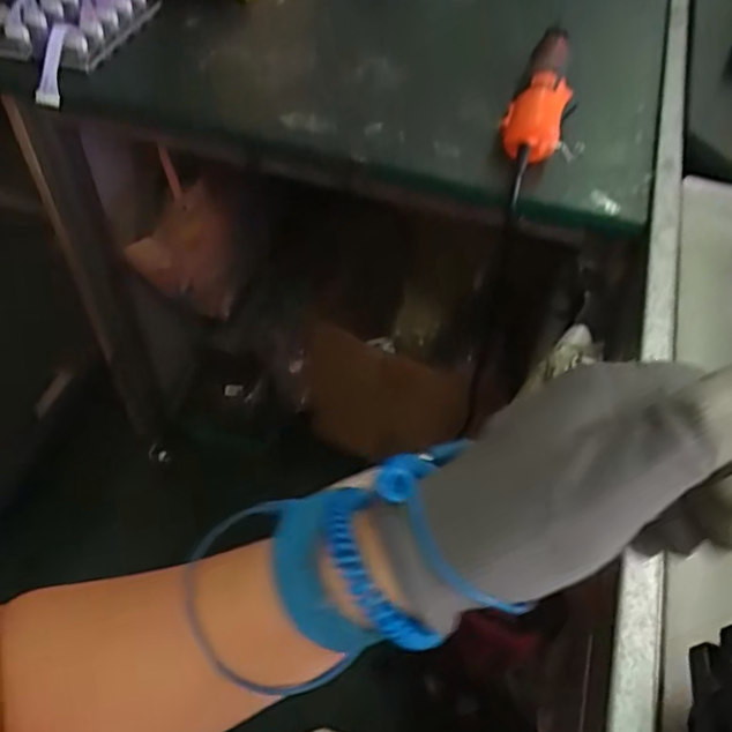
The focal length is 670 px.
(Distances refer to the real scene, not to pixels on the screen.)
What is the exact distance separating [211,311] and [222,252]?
144 millimetres

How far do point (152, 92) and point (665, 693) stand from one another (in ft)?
2.325

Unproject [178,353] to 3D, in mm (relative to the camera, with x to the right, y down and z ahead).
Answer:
(-324, -21, 1155)

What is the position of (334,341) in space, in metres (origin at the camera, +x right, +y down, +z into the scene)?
(-0.051, -0.040, 1.071)

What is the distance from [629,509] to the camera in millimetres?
185

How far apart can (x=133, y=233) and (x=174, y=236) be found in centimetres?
5.5

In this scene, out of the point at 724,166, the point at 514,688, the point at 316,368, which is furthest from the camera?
the point at 316,368

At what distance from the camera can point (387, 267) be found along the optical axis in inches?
43.10

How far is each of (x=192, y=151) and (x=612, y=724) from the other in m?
0.647

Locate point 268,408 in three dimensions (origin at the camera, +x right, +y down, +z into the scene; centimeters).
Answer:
(-17.6, 7.6, 120.3)

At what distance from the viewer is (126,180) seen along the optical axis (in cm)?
80.8

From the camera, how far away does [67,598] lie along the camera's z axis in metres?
0.293

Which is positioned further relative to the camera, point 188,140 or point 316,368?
point 316,368

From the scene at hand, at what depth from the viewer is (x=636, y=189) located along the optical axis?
569mm

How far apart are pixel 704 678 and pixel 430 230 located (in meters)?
0.816

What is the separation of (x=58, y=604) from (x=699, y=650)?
0.289 m

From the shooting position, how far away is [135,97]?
0.712 meters

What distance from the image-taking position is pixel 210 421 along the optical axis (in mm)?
1235

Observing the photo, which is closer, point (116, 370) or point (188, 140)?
point (188, 140)

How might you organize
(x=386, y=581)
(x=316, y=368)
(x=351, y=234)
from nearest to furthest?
1. (x=386, y=581)
2. (x=351, y=234)
3. (x=316, y=368)

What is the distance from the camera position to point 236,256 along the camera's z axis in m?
0.992

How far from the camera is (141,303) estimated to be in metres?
1.061

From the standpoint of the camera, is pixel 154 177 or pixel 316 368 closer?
pixel 154 177
